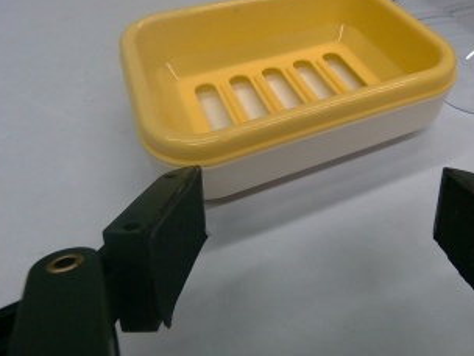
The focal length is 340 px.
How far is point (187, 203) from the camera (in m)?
0.083
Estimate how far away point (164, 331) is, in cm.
10.5
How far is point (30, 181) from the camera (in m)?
0.140
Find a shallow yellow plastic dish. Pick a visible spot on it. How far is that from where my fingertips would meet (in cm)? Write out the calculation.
Where the fingertips would meet: pixel (315, 191), depth ≈ 11.4 cm
Shallow yellow plastic dish: pixel (282, 78), depth ≈ 17.6 cm
Forward = object depth − fingertip depth = 17.6 − 11.4 = 6.2 cm
Right of the fingertips ≈ -1.2 cm
Down from the fingertips ≈ -5.4 cm
Straight-line distance = √(forward² + right² + down²) = √(6.2² + (-1.2)² + (-5.4)²) = 8.3 cm
